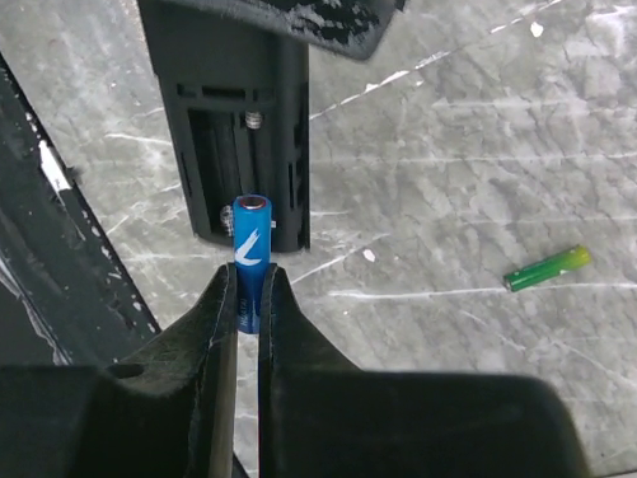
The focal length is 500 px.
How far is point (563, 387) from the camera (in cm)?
29.8
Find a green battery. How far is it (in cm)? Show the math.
Location: (572, 258)
Edge pixels: (506, 286), (589, 252)
Size in the image = √((589 − 506)² + (286 − 252)²) = 90 px
Physical size ≈ 4.6 cm
Depth = focal length × physical size ÷ size in the image = 500 × 4.6 ÷ 90 = 25.6 cm
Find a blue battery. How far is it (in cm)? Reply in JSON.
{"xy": [251, 210], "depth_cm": 13.0}
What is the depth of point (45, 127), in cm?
27.8
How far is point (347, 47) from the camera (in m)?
0.097
